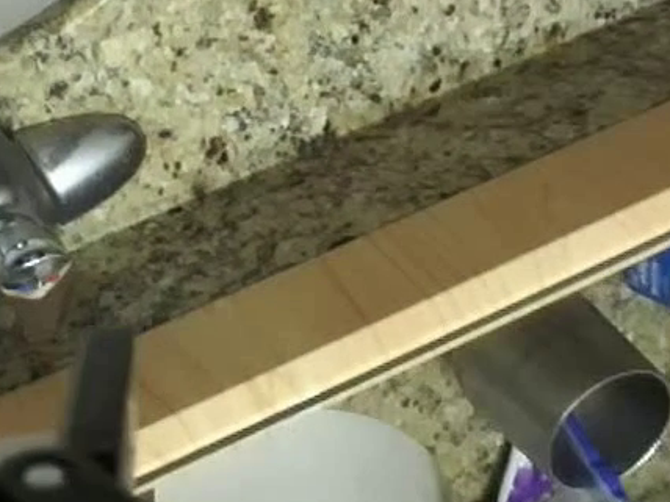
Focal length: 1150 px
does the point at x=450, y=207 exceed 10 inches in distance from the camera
Yes
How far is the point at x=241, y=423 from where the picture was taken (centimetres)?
47.2 centimetres
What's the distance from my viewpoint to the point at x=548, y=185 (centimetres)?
54.0 centimetres
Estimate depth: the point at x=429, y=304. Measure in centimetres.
49.5 centimetres
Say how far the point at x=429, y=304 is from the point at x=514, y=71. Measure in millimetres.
167 millimetres
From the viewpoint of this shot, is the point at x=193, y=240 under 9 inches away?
No
